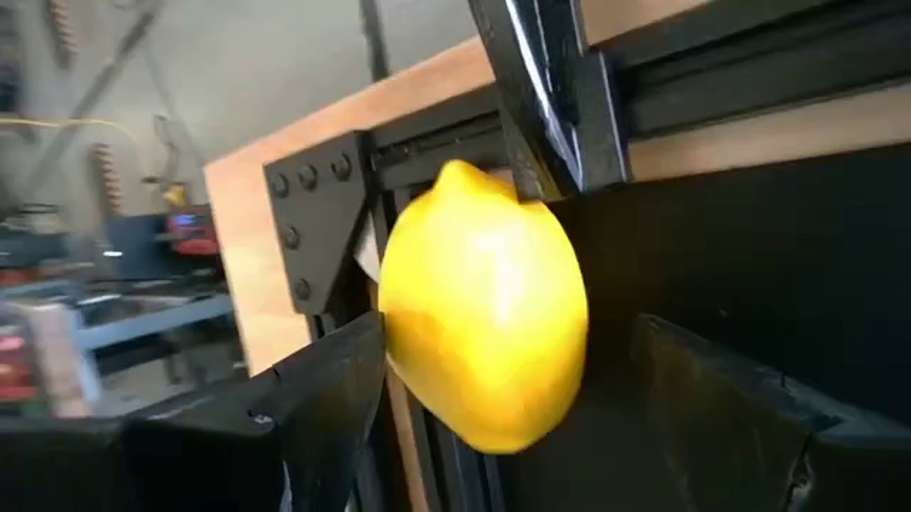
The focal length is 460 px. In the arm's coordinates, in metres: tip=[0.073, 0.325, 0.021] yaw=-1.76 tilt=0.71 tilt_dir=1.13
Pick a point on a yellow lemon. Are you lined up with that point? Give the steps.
Yellow lemon: at (481, 290)
Going straight down, the gripper lands at: (502, 340)
Error right in the image: about 0.000 m
Error up in the image: about 0.013 m
Image right, in the arm's axes = (cos(yaw), sin(yaw)) = (cos(-1.76), sin(-1.76)) = (-0.188, -0.982)
Image up, in the arm's axes = (-sin(yaw), cos(yaw)) = (0.982, -0.188)
Move = error right * image right + error up * image up = 0.000 * (-0.188, -0.982) + 0.013 * (0.982, -0.188) = (0.013, -0.002) m
New position = tip + move = (0.073, 0.325) + (0.013, -0.002) = (0.086, 0.323) m
Length of the move = sqrt(0.013^2 + (-0.002)^2) = 0.013 m
Lined up (within 0.02 m)? 0.013 < 0.02, so yes
